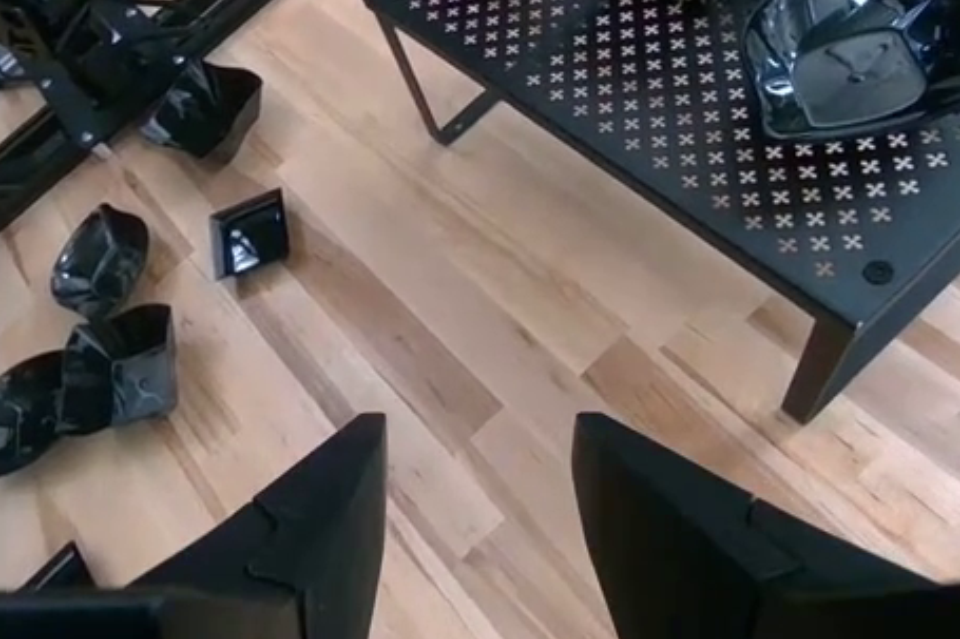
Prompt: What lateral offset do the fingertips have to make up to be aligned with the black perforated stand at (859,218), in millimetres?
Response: Right by 158 mm.

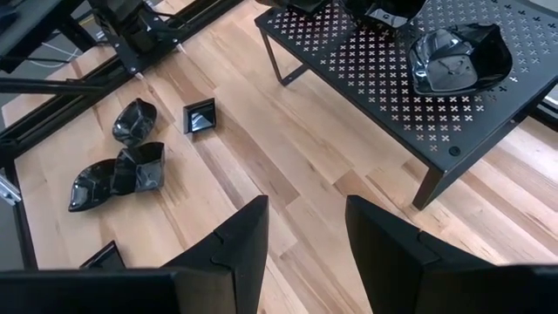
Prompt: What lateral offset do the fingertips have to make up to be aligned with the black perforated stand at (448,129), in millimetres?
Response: Right by 147 mm.

